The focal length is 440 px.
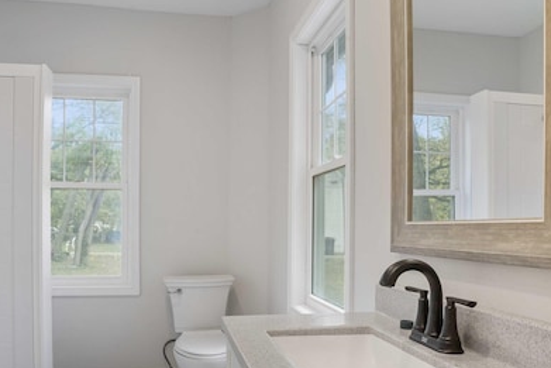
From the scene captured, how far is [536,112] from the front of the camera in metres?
0.89

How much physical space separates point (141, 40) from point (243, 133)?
929mm

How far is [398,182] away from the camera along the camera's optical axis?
1.30m

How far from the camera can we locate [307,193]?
7.76 feet

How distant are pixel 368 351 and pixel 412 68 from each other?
2.54ft

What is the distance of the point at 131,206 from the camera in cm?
292

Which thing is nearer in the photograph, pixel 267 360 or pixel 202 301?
pixel 267 360

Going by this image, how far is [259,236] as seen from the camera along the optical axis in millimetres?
2967

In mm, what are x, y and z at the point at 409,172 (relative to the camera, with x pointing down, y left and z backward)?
(-26, -366, -1255)

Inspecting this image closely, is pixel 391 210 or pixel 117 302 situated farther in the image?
pixel 117 302

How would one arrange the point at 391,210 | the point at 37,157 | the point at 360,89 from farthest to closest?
the point at 37,157, the point at 360,89, the point at 391,210

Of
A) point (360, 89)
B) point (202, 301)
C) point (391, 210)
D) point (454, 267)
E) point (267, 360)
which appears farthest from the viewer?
point (202, 301)

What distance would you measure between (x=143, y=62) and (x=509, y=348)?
2.79 meters

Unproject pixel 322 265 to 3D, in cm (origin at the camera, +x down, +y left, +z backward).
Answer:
(42, -23, -224)

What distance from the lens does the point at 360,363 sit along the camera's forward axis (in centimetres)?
111

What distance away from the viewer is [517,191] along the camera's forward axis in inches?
36.0

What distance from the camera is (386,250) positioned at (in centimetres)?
139

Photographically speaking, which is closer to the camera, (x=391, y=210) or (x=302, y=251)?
(x=391, y=210)

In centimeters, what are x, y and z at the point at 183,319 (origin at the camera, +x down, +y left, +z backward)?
(86, 58, -268)

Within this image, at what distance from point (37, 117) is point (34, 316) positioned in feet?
3.31

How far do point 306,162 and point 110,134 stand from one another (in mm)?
1480

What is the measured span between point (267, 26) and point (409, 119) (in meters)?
2.04

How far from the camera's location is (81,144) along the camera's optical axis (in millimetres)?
2991
